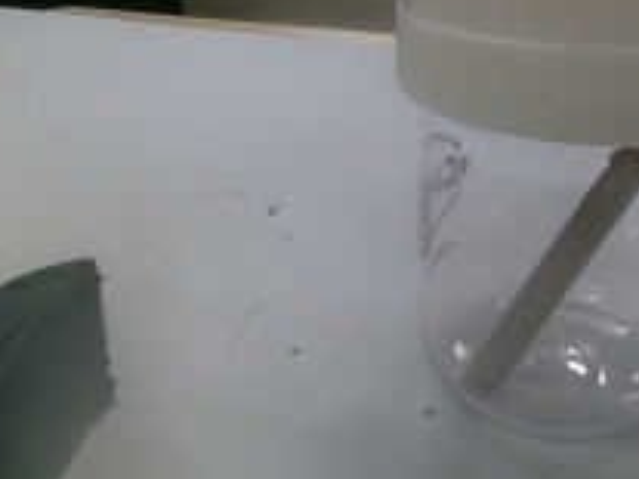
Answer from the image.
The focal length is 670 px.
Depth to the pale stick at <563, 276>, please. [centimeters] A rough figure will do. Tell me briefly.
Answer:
From the viewpoint of this photo, the pale stick at <563, 276> is 14 centimeters away.
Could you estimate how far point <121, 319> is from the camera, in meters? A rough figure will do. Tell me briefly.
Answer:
The range from the camera to point <121, 319> is 0.22 meters.
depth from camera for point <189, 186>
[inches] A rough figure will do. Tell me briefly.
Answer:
From the lens, point <189, 186> is about 12 inches away.
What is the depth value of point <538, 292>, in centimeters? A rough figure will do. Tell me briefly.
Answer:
In camera coordinates, point <538, 292> has a depth of 15 centimeters.
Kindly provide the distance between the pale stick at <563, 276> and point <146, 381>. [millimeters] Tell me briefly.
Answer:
The direct distance between the pale stick at <563, 276> and point <146, 381> works out to 121 millimeters.
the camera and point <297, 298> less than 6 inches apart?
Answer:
Nope.
